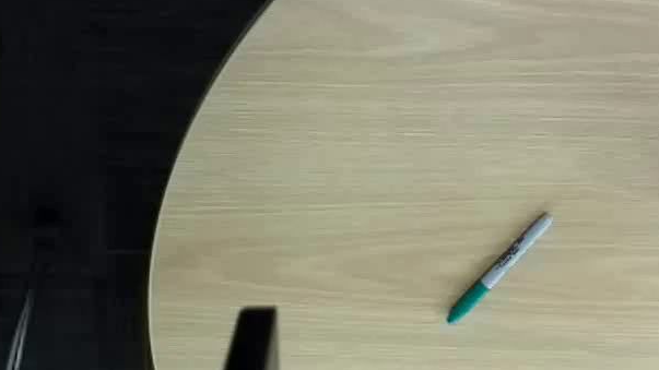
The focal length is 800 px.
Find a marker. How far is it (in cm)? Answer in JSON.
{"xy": [540, 225], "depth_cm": 70.6}
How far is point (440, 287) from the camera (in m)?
0.733
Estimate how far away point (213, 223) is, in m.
0.678
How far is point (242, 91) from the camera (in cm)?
62.8
